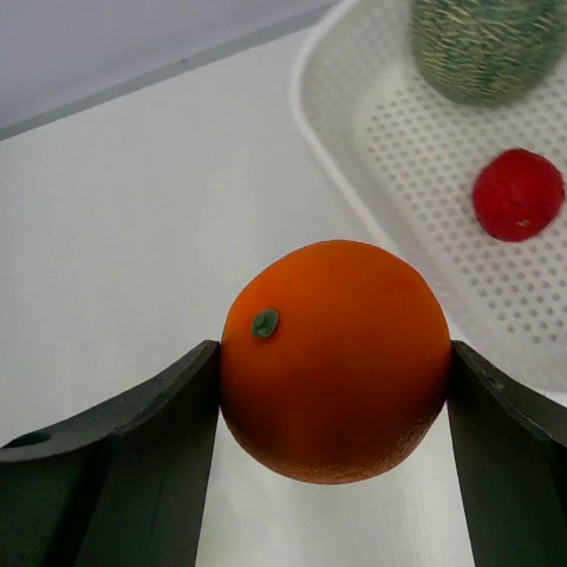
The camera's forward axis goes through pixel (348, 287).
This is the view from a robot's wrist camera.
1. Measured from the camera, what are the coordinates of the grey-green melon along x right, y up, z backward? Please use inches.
(3.6, 6.3, -12.3)
